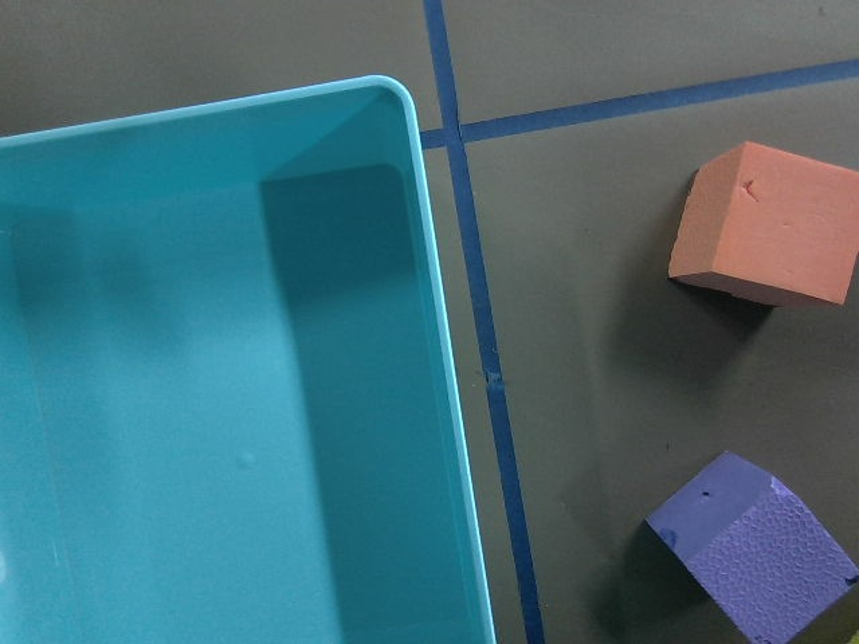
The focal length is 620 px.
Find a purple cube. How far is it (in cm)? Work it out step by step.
Pixel: (752, 542)
Opposite edges: (706, 591), (805, 504)
Apparent size = √((805 − 706)² + (591 − 504)²) = 132 px
True size ≈ 6.1 cm
Distance from the camera = focal length × true size ÷ apparent size = 620 × 6.1 ÷ 132 = 28.7 cm
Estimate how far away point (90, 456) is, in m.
0.349
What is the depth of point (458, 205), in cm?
34.1
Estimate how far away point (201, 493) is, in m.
0.349
